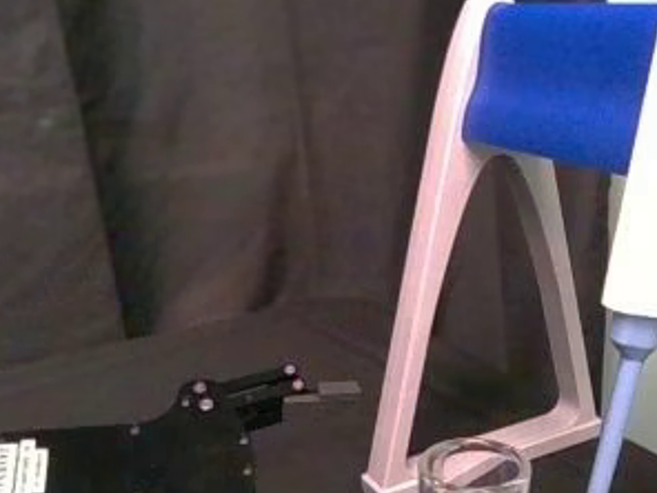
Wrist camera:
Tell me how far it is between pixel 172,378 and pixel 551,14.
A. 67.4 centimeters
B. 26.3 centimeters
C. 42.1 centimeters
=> C
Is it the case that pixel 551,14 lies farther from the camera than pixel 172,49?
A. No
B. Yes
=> A
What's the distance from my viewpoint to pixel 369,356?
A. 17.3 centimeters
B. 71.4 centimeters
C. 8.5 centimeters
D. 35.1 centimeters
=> B
